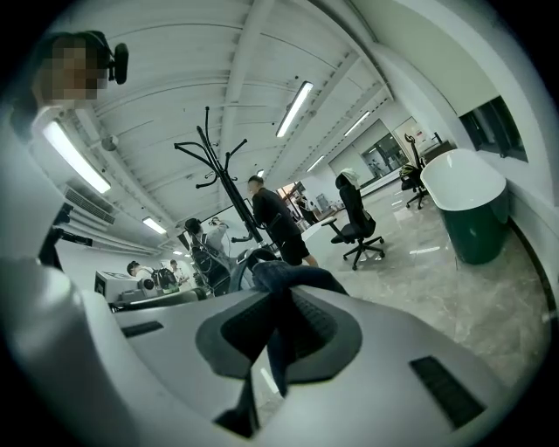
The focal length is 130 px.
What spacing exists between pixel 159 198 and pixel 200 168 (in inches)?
49.28

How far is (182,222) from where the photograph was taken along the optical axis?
13.234ft

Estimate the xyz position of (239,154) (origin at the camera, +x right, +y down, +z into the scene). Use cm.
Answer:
(-95.6, -164.6, 296.8)

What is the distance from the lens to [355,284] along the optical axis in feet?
4.413

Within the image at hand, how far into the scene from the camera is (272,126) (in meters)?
2.625

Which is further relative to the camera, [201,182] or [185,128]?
[201,182]

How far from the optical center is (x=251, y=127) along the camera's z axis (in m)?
2.349

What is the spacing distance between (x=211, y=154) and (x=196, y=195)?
3.490 metres

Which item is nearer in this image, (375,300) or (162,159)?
(375,300)

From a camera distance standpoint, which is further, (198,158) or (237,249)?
(237,249)

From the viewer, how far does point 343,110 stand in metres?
3.035

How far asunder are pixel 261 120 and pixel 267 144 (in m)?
0.917

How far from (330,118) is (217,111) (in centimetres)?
332.8

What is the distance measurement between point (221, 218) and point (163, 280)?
1.295 meters

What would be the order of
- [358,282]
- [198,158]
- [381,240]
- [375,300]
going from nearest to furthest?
1. [198,158]
2. [375,300]
3. [358,282]
4. [381,240]

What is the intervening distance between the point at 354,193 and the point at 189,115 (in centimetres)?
252.6

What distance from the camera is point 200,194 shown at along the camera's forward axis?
3.506m

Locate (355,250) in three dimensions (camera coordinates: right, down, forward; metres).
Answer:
(1.176, 0.447, 1.807)

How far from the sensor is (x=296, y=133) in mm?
3189

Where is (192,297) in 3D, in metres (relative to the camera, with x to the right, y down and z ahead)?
(-0.096, 0.085, 0.119)

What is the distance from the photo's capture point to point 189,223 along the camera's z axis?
4.677 feet

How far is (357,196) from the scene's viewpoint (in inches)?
60.40

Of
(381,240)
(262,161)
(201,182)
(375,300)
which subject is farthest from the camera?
(262,161)
